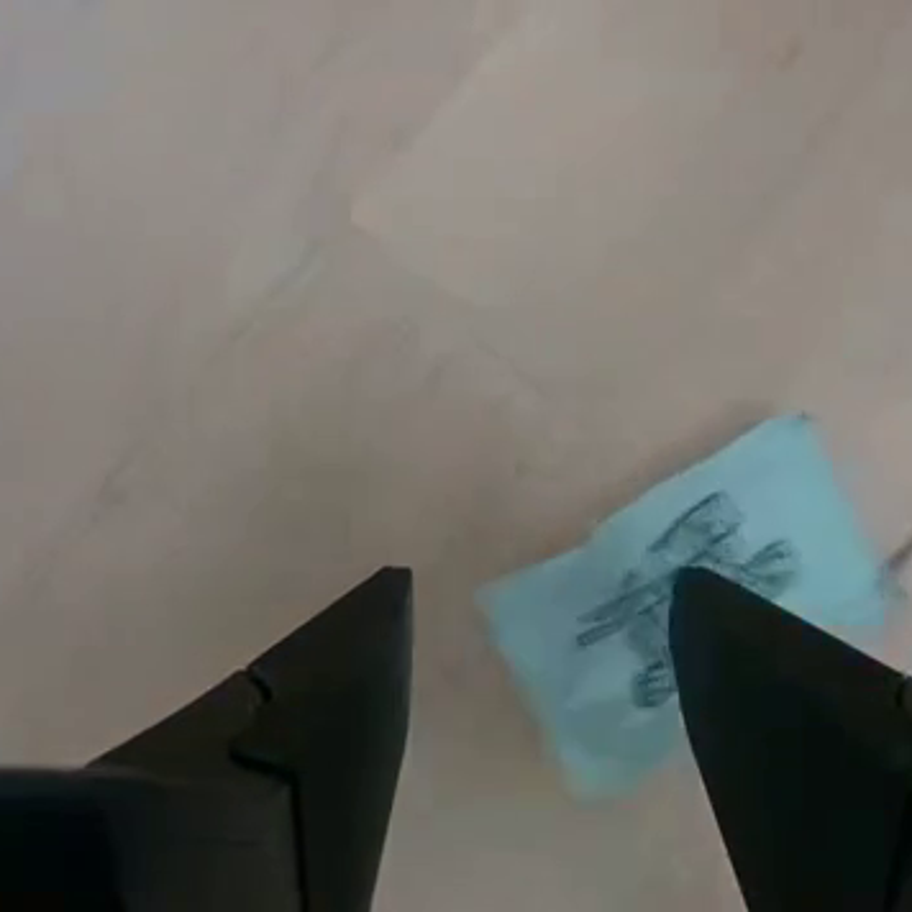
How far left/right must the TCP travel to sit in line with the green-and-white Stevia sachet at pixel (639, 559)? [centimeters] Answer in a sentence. The arm's lateral step to align the jaws with the green-and-white Stevia sachet at pixel (639, 559) is 2.3 cm to the right.
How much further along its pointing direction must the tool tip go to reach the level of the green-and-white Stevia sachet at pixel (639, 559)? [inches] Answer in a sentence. Looking down the gripper's axis, the fingertips are behind the green-and-white Stevia sachet at pixel (639, 559) by 1.0 in.
